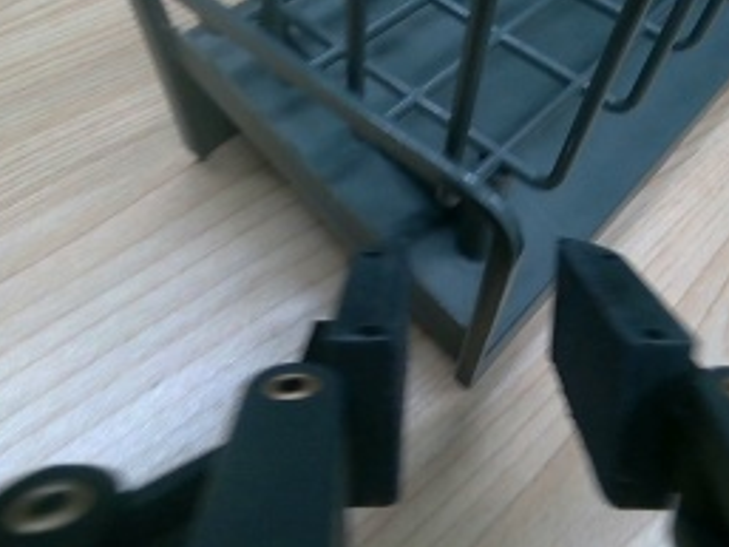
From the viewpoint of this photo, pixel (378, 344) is 2.8 in away.
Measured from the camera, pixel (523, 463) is 5.0 in away.
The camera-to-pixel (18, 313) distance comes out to 5.7 in.
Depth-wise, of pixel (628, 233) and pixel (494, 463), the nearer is pixel (494, 463).
